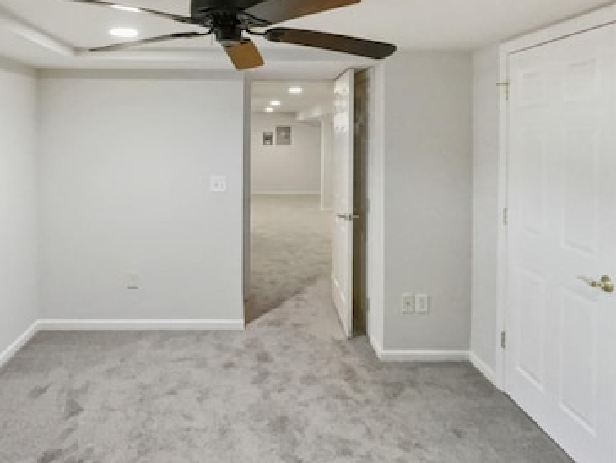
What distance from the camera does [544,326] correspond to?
310 cm

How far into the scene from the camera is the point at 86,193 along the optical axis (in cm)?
430

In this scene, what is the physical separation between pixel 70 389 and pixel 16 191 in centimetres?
149

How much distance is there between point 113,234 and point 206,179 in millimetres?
858

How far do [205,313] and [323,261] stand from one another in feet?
9.30

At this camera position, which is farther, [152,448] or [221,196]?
[221,196]

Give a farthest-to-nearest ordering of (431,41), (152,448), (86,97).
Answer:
(86,97) > (431,41) > (152,448)

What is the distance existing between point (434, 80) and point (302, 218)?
23.0ft

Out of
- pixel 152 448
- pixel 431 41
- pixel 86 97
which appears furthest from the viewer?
pixel 86 97

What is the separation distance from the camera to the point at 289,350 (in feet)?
13.5

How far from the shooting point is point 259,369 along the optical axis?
375cm

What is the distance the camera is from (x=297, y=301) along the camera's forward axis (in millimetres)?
5378

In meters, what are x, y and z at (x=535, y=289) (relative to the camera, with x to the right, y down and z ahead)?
(1.19, 0.31, 3.18)

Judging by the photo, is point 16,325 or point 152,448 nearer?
point 152,448

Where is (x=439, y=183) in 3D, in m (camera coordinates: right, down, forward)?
(0.86, -0.32, 3.91)

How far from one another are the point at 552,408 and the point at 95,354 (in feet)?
9.36

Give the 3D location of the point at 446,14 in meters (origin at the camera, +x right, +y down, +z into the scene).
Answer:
(0.64, -1.03, 2.80)

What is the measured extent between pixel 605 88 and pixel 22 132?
11.6 feet

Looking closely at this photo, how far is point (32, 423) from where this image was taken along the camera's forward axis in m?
2.83

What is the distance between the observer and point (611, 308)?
101 inches

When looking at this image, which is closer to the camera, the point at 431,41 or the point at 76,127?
the point at 431,41

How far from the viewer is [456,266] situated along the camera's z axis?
3.97 meters

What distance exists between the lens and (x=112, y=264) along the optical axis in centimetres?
439
